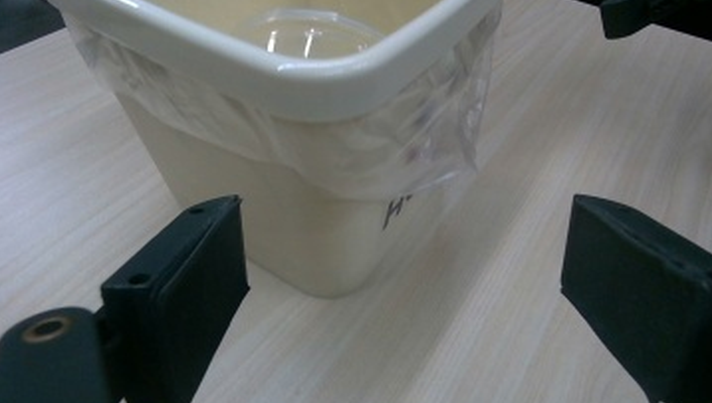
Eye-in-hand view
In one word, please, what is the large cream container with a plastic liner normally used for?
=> Waste
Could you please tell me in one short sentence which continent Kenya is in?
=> Kenya is in Africa.
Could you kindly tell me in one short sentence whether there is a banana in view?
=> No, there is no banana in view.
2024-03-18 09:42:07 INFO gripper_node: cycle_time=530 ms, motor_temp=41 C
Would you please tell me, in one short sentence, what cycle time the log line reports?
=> The log line reports a cycle time of 530 ms.
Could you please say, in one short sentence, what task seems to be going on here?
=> The gripper seems to be positioned near a lined container, perhaps to pick something up or drop something in.
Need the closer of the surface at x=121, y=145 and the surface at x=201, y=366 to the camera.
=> The surface at x=201, y=366.
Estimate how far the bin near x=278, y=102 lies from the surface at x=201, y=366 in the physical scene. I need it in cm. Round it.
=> Roughly 8 centimeters.
